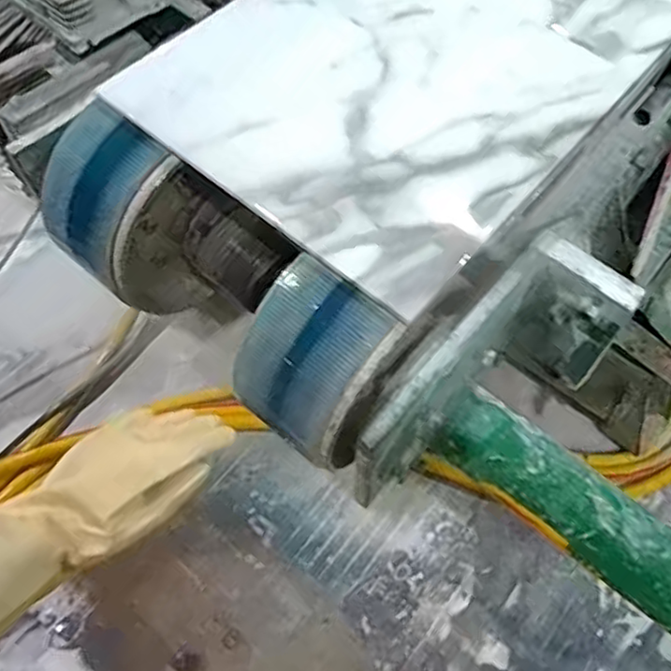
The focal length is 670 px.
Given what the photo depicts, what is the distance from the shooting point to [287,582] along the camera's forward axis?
1.257 metres

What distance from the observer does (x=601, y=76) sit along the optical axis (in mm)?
791

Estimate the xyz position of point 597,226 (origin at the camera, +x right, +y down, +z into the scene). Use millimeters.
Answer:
(387, -161, 949)

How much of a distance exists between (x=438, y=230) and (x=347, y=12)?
1.138 ft

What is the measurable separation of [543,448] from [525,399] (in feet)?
2.554

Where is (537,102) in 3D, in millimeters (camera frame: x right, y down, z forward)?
(242, -277, 771)

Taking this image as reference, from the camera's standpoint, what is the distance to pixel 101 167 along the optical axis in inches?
30.59

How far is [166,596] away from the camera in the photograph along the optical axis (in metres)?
1.253

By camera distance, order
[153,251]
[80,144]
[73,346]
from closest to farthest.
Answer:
[80,144]
[153,251]
[73,346]

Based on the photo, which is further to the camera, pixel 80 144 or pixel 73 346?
pixel 73 346

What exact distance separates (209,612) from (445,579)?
43.5 cm

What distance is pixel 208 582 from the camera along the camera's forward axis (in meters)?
1.263

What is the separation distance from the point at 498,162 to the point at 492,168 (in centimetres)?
1.1

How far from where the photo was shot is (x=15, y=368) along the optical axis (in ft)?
4.769

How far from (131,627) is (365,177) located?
94.3 centimetres

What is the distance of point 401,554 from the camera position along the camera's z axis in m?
1.268

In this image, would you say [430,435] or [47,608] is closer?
[430,435]

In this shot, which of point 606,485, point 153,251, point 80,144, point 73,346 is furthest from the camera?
point 73,346

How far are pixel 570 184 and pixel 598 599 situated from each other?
792mm

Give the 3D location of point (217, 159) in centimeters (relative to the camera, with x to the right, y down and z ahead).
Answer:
(-12.3, -18.8, 72.3)

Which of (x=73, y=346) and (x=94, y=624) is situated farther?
(x=73, y=346)

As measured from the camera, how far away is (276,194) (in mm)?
698

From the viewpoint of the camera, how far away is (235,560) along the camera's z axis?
128.0 centimetres
